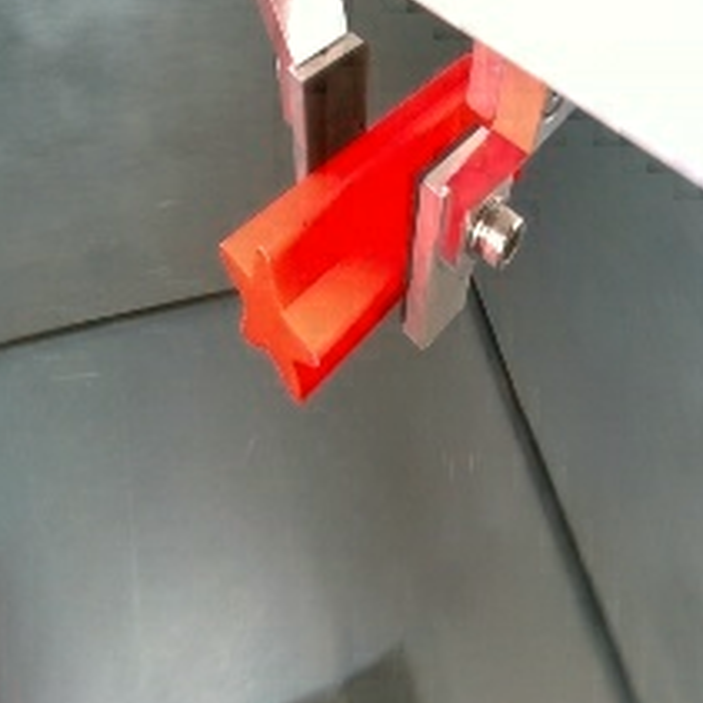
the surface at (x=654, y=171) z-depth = 313 mm
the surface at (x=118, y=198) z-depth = 338 mm
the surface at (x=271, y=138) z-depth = 352 mm
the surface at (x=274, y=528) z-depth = 307 mm
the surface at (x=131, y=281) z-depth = 351 mm
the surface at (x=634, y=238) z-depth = 313 mm
